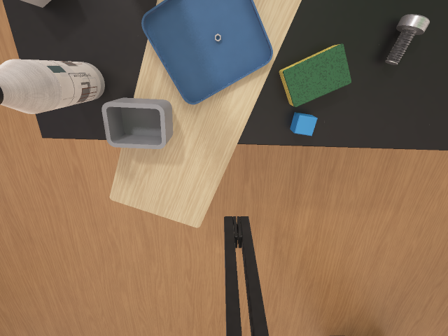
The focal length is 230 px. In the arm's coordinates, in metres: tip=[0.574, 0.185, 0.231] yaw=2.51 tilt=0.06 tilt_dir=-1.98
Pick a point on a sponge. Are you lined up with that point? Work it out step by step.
Sponge: pixel (316, 75)
Where the gripper would land: (228, 124)
Error right in the picture ≈ 0.137 m
Error up in the picture ≈ 0.084 m
Picture right, in the arm's axes = (cos(yaw), sin(yaw)) = (cos(2.51), sin(2.51)) = (-0.807, 0.590)
Picture up, in the arm's axes = (-sin(yaw), cos(yaw)) = (-0.590, -0.807)
Move = error right · picture right + error up · picture up = 0.137 · (-0.807, 0.590) + 0.084 · (-0.590, -0.807) = (-0.160, 0.013) m
New position = tip + move = (0.574, 0.185) + (-0.160, 0.013) = (0.414, 0.198) m
Length of the move = √((-0.160)² + 0.013²) = 0.161 m
Lined up (within 0.02 m)? 0.161 ≥ 0.02, so no
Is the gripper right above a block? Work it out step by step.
Block: pixel (303, 124)
Where the gripper would land: (228, 124)
Error right in the picture ≈ 0.128 m
Error up in the picture ≈ 0.007 m
Picture right, in the arm's axes = (cos(yaw), sin(yaw)) = (cos(2.51), sin(2.51)) = (-0.807, 0.590)
Picture up, in the arm's axes = (-sin(yaw), cos(yaw)) = (-0.590, -0.807)
Move = error right · picture right + error up · picture up = 0.128 · (-0.807, 0.590) + 0.007 · (-0.590, -0.807) = (-0.107, 0.070) m
New position = tip + move = (0.574, 0.185) + (-0.107, 0.070) = (0.467, 0.255) m
Length of the move = √((-0.107)² + 0.070²) = 0.128 m
Lined up (within 0.02 m)? 0.128 ≥ 0.02, so no
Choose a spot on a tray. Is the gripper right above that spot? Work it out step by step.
Tray: pixel (198, 47)
Where the gripper would land: (228, 124)
Error right in the picture ≈ -0.050 m
Error up in the picture ≈ 0.126 m
Picture right, in the arm's axes = (cos(yaw), sin(yaw)) = (cos(2.51), sin(2.51)) = (-0.807, 0.590)
Picture up, in the arm's axes = (-sin(yaw), cos(yaw)) = (-0.590, -0.807)
Move = error right · picture right + error up · picture up = -0.050 · (-0.807, 0.590) + 0.126 · (-0.590, -0.807) = (-0.034, -0.131) m
New position = tip + move = (0.574, 0.185) + (-0.034, -0.131) = (0.540, 0.054) m
Length of the move = √((-0.034)² + (-0.131)²) = 0.135 m
Lined up (within 0.02 m)? 0.135 ≥ 0.02, so no
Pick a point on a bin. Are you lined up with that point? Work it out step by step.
Bin: pixel (138, 122)
Where the gripper would land: (228, 124)
Error right in the picture ≈ -0.166 m
Error up in the picture ≈ 0.003 m
Picture right, in the arm's axes = (cos(yaw), sin(yaw)) = (cos(2.51), sin(2.51)) = (-0.807, 0.590)
Picture up, in the arm's axes = (-sin(yaw), cos(yaw)) = (-0.590, -0.807)
Move = error right · picture right + error up · picture up = -0.166 · (-0.807, 0.590) + 0.003 · (-0.590, -0.807) = (0.132, -0.100) m
New position = tip + move = (0.574, 0.185) + (0.132, -0.100) = (0.706, 0.085) m
Length of the move = √(0.132² + (-0.100)²) = 0.166 m
Lined up (within 0.02 m)? 0.166 ≥ 0.02, so no
